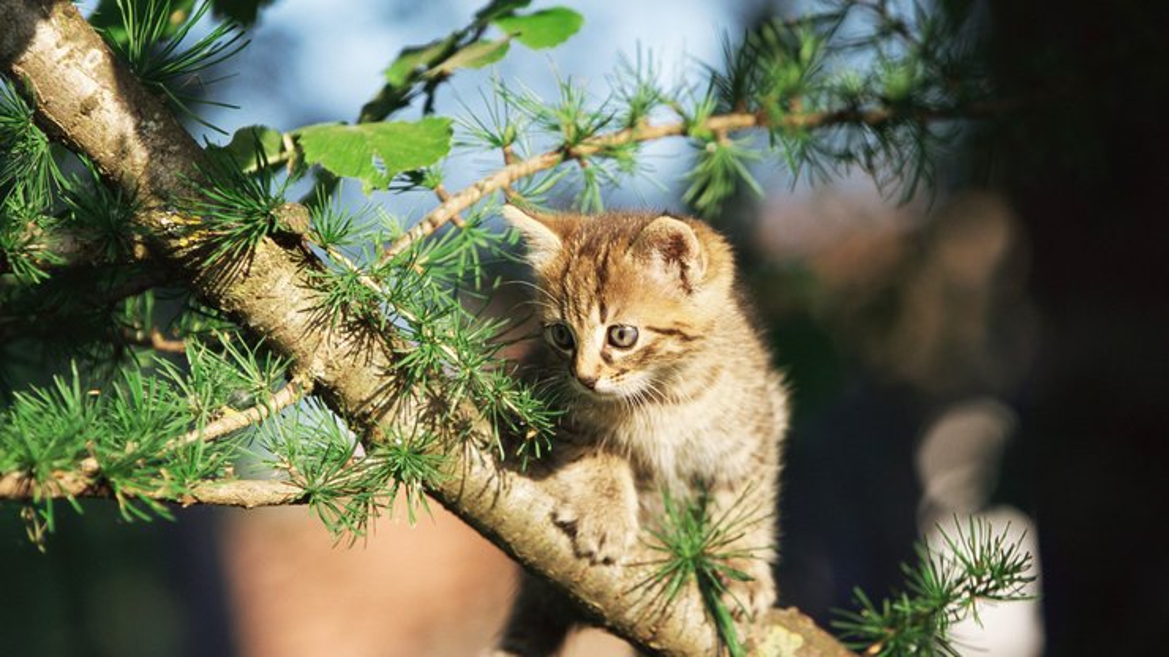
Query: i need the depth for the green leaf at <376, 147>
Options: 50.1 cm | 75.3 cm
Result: 50.1 cm
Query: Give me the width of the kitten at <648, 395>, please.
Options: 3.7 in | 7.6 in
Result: 3.7 in
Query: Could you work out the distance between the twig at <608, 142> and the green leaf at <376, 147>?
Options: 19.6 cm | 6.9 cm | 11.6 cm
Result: 11.6 cm
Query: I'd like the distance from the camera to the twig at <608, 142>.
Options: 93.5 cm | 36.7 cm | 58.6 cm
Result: 58.6 cm
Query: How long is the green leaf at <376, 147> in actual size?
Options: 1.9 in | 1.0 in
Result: 1.9 in
